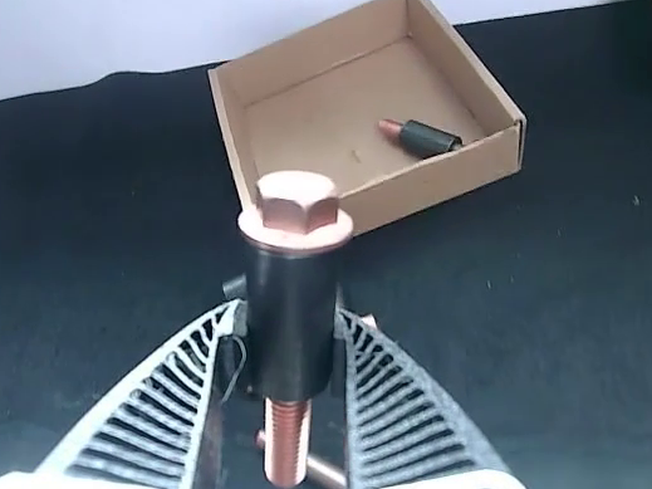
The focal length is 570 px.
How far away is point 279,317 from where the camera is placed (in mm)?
117

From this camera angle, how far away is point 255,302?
119 millimetres

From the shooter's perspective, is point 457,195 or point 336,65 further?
point 336,65

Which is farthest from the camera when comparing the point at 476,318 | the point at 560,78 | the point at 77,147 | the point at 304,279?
the point at 77,147

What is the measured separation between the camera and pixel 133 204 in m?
0.424

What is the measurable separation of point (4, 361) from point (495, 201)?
33.7 centimetres

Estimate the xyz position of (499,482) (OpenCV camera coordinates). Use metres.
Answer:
(0.024, 0.034, 0.084)

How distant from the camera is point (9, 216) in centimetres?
44.3

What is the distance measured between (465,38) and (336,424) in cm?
28.5

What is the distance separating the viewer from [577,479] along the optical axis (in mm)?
246

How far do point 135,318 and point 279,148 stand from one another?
150 millimetres

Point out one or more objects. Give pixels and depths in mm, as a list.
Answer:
- sleeved bolt (293, 297): 114 mm

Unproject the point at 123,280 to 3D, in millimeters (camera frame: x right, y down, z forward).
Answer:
(-141, 25, 391)

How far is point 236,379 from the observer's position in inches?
5.00

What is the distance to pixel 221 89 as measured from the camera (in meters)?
0.392

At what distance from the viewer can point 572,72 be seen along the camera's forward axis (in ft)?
1.219

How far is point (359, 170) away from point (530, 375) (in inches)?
6.34

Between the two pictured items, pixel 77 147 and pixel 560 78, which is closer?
pixel 560 78
